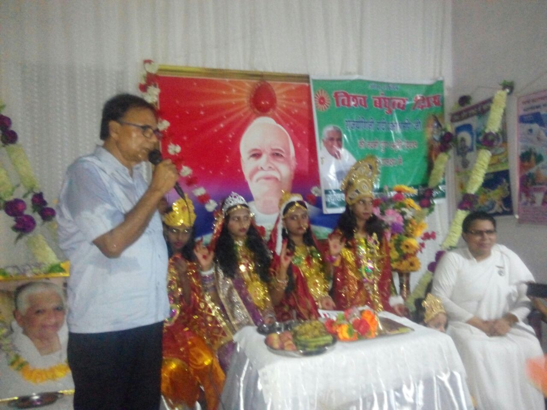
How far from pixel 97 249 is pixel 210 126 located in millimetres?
2288

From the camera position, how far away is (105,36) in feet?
11.5

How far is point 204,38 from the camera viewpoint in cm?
375

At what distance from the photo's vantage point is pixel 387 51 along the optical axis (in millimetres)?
4328

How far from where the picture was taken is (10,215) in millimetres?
3191

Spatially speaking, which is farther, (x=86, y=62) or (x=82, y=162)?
(x=86, y=62)

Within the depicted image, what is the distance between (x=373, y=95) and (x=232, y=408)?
10.8 feet

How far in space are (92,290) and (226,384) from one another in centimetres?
98

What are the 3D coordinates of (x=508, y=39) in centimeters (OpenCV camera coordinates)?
(220, -155, 382)

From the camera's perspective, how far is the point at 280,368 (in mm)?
1729

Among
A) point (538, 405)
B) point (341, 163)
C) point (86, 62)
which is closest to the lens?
point (538, 405)

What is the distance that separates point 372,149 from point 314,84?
0.89 meters

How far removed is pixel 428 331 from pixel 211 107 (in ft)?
8.57

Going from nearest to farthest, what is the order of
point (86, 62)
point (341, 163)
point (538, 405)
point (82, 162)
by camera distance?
point (82, 162), point (538, 405), point (86, 62), point (341, 163)

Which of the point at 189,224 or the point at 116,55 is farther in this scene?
the point at 116,55

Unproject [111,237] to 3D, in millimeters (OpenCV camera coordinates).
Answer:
(-593, 118, 1494)

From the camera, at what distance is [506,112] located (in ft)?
12.5

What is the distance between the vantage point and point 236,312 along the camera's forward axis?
9.03ft

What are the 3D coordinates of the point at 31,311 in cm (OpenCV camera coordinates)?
(-177, 78, 300)

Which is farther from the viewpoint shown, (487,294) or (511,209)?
(511,209)

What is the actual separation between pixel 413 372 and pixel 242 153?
2.47m

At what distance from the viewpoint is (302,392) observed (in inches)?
68.4

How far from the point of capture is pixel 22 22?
328 cm
